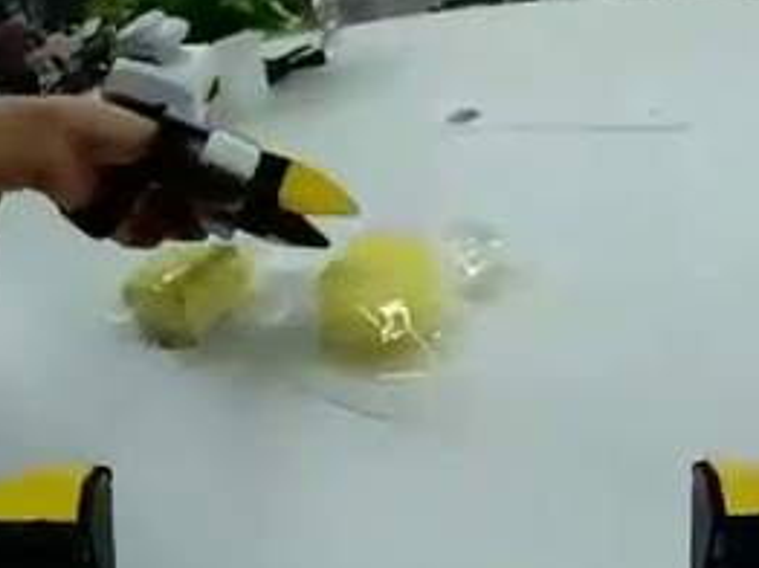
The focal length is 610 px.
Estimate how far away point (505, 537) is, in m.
0.230
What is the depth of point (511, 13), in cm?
109.7
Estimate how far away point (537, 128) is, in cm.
58.9
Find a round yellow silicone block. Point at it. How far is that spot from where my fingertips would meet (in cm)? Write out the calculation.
Where the fingertips would meet: pixel (450, 455), depth: about 12.8 cm
Round yellow silicone block: pixel (383, 299), depth: about 34.8 cm
Ahead = object depth - fingertip depth = 34.8 - 12.8 = 22.0 cm
Right of the fingertips: about -2.0 cm
Down from the fingertips: about -0.1 cm
Straight-line distance = sqrt(ahead^2 + right^2 + down^2) = sqrt(22.0^2 + (-2.0)^2 + (-0.1)^2) = 22.1 cm
